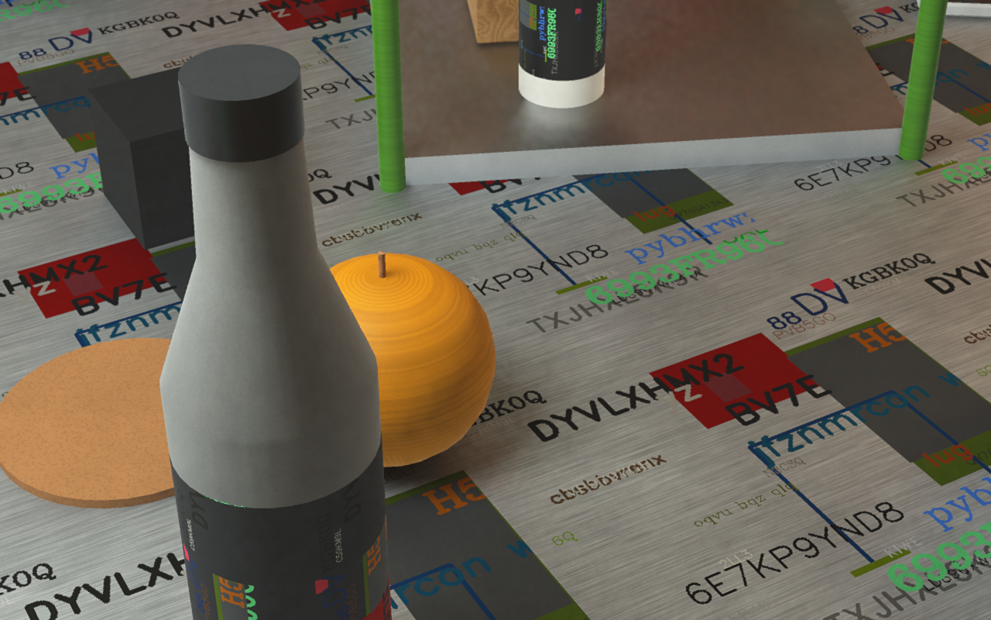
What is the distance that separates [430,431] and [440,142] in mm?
240

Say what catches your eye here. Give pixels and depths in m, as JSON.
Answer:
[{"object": "bottle", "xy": [269, 370], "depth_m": 0.455}]

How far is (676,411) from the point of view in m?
0.691

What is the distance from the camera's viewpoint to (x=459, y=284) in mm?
648

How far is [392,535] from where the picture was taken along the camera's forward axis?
633mm

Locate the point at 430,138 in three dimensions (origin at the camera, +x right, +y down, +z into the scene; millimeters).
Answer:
(-31, -82, 840)

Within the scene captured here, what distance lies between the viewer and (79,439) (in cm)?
67.2

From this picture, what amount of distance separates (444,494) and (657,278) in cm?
16.8

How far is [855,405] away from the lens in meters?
0.693

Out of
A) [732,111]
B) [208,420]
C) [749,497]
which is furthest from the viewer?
[732,111]

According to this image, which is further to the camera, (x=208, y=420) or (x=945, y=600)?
(x=945, y=600)

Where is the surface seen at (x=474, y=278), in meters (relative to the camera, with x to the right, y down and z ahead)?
(-0.009, -0.014, 0.768)

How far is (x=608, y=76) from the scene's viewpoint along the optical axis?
35.08 inches

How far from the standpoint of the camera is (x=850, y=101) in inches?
34.15

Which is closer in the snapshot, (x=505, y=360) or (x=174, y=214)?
(x=505, y=360)

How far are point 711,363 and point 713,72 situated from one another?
229mm

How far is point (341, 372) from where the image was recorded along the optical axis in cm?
46.6

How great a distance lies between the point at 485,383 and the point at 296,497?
0.180m
